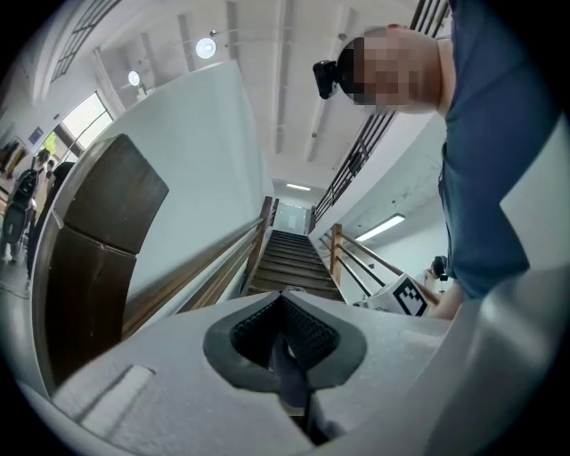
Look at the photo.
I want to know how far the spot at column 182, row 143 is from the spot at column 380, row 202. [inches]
96.6 inches.
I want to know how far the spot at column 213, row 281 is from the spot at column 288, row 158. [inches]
234.7 inches.
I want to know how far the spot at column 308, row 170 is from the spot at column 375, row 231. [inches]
166.3 inches.
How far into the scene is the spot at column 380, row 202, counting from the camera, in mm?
1897 millimeters.
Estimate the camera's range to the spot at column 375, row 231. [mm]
2137 millimeters.
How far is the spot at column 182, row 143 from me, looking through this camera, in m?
0.353 meters.
